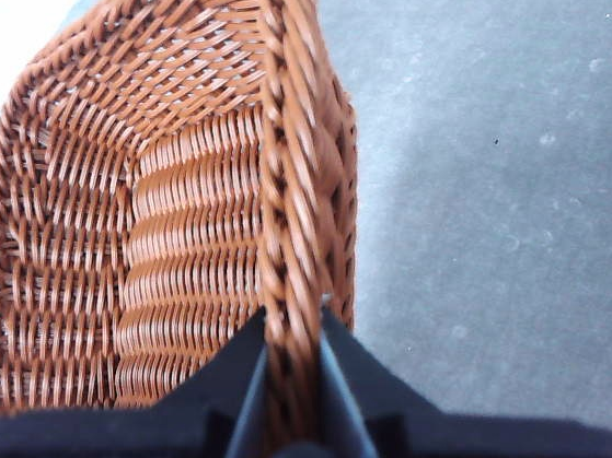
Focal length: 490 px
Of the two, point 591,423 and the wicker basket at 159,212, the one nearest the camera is the wicker basket at 159,212.
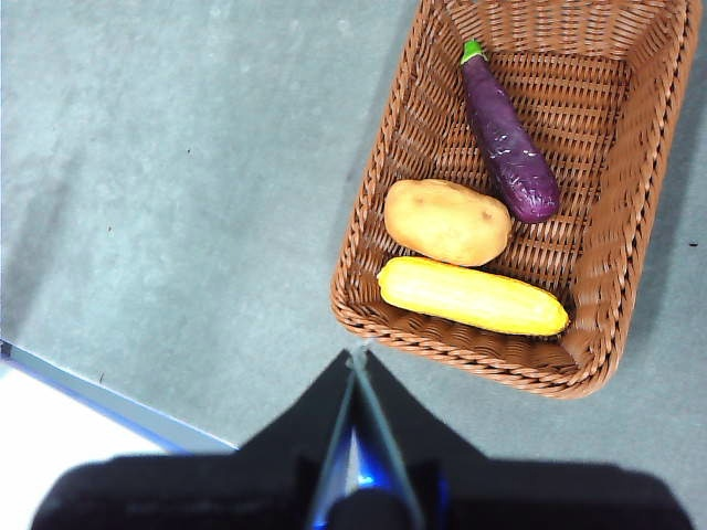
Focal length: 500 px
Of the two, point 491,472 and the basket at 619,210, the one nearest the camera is point 491,472.
